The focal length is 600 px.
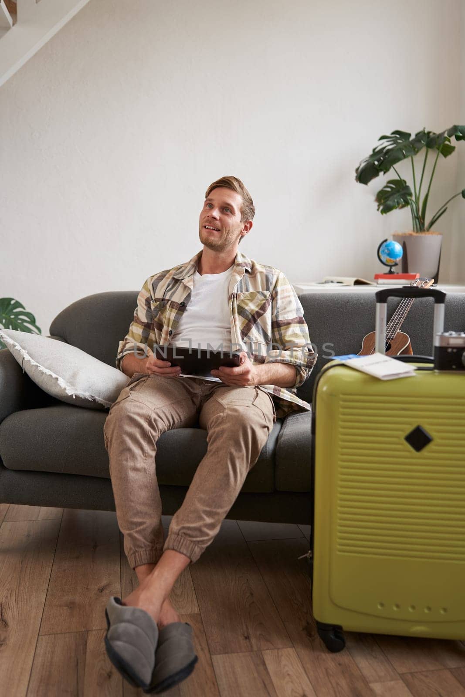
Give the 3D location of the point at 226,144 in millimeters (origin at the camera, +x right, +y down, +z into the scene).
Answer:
(-31, -1104, 3266)

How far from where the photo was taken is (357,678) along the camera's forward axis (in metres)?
1.29

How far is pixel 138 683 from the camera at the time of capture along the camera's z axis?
1119 mm

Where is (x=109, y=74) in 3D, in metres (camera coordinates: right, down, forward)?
(-0.64, -1.43, 3.15)

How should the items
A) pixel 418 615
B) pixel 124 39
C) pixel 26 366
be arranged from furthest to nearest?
1. pixel 124 39
2. pixel 26 366
3. pixel 418 615

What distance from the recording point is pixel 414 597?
4.42ft

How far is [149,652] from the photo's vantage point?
3.82ft

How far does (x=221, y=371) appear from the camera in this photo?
1737 mm

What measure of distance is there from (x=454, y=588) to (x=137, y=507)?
751 mm

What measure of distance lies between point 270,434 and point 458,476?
615mm

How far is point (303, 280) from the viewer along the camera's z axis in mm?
3383

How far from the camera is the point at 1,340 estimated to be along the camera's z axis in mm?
2229

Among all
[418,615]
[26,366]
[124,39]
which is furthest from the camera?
[124,39]

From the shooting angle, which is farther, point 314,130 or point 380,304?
point 314,130

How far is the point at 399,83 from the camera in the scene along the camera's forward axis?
3.31 metres

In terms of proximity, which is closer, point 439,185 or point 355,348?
point 355,348

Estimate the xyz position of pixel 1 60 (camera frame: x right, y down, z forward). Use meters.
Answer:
(-1.05, -1.30, 2.73)

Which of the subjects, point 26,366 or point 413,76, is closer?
point 26,366

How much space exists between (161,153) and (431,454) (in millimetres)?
2449

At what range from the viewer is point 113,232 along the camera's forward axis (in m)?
3.25

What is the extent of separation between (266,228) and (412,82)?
113cm

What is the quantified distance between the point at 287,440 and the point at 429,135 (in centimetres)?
214

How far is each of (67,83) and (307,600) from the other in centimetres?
277
